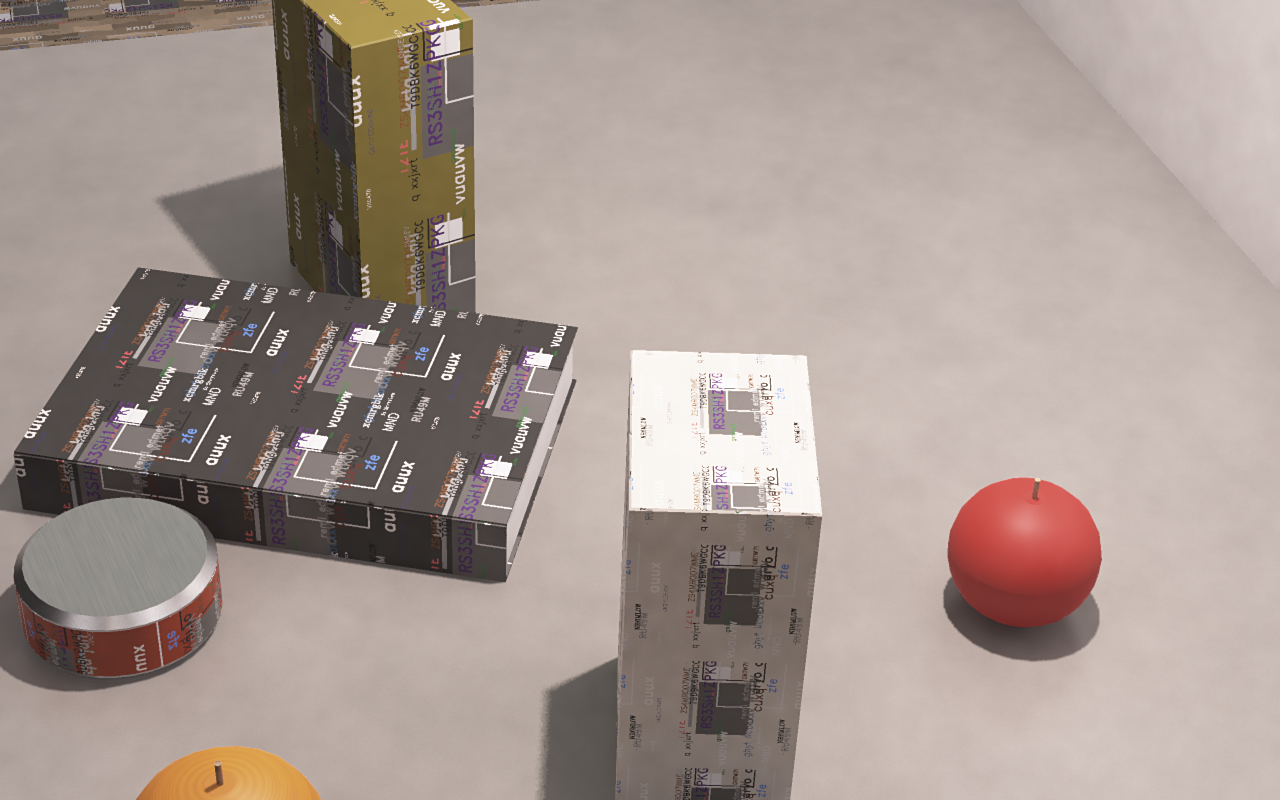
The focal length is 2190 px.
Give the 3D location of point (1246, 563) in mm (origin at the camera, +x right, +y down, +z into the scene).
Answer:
(279, 75, 1009)

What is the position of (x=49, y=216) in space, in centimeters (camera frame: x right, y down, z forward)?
(-32.5, -10.1, 120.7)

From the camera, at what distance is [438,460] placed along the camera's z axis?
994 mm

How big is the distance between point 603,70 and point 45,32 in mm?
1839

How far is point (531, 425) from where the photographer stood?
101.8cm

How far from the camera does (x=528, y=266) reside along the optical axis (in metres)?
1.184

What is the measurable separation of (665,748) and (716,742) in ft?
0.065

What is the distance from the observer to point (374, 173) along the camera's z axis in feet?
3.479

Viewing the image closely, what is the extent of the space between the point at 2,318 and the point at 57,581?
256 millimetres

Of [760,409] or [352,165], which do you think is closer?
[760,409]

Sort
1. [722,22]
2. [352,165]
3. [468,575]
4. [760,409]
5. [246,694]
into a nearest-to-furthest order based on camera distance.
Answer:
[760,409]
[246,694]
[468,575]
[352,165]
[722,22]

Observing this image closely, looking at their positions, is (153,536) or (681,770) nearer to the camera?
(681,770)

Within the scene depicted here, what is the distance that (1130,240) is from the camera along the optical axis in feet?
4.029

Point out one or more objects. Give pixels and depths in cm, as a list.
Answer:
- can [118,587]: 91.5 cm
- box [379,147]: 105.4 cm

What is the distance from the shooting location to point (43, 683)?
918mm

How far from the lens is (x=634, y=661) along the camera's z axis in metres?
0.813

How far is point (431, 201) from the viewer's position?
1.088 meters

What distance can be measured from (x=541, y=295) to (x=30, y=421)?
0.890 feet
